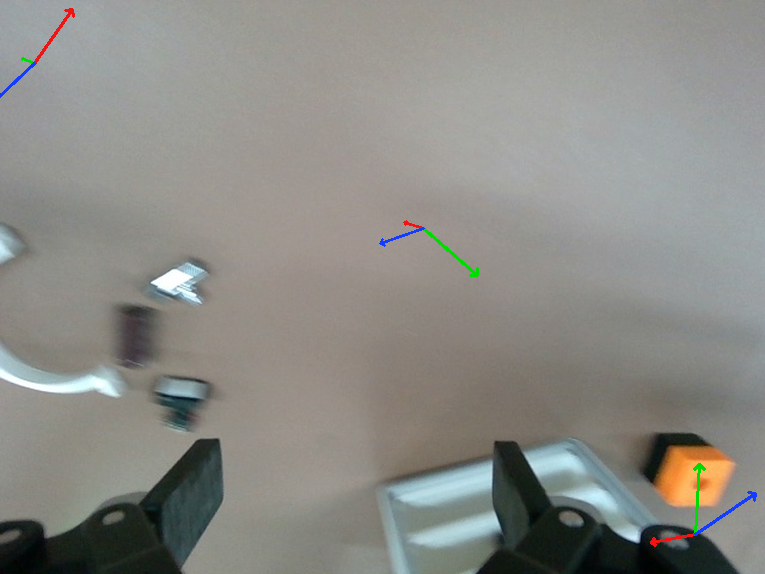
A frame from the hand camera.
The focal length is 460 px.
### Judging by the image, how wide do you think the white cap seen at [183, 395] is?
About 2 in.

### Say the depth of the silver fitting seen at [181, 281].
About 19 in.

